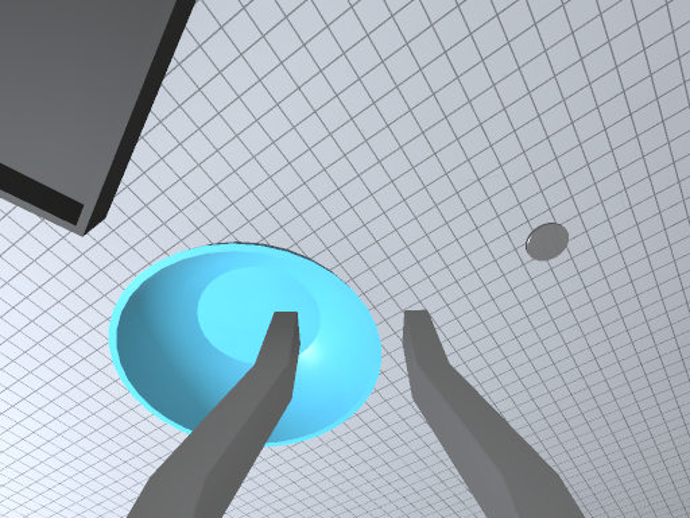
the spot at (457, 505)-the coin at (547, 242) closer to camera ... the coin at (547, 242)
the coin at (547, 242) to the bowl at (223, 329) dist ... 0.158 m
the spot at (422, 426) / the spot at (349, 115) distance ... 0.187 m
